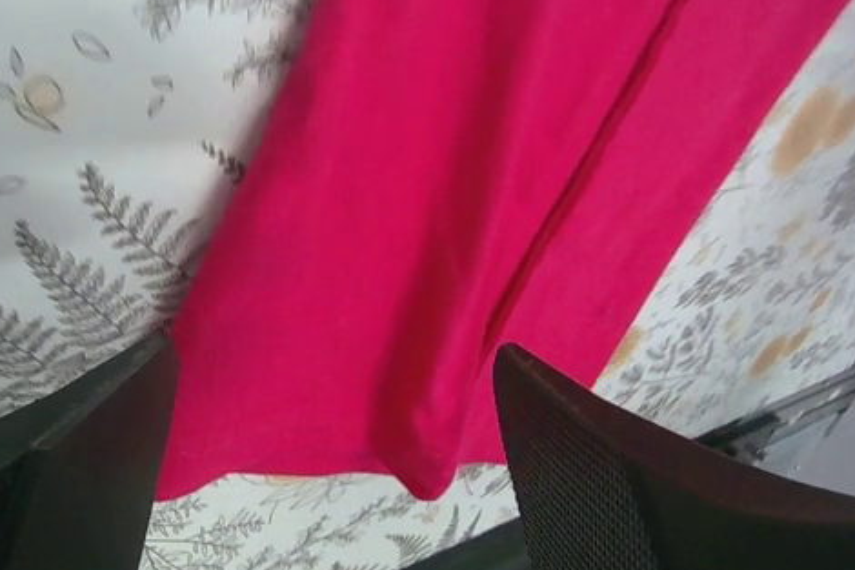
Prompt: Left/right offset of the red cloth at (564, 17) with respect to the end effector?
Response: Right 6.8 cm

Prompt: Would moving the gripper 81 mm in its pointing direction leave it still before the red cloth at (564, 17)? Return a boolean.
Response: True

